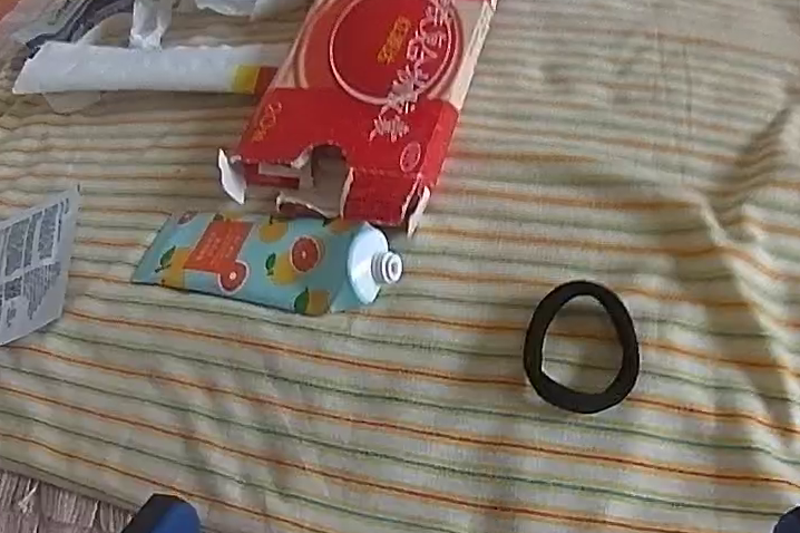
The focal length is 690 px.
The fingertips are 2.4 in off the tabletop.
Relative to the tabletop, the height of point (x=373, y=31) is 1.1 in.
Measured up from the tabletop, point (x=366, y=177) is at 0.8 in.
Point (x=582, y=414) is 0.0 in above the tabletop.
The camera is 7.5 in above the tabletop.
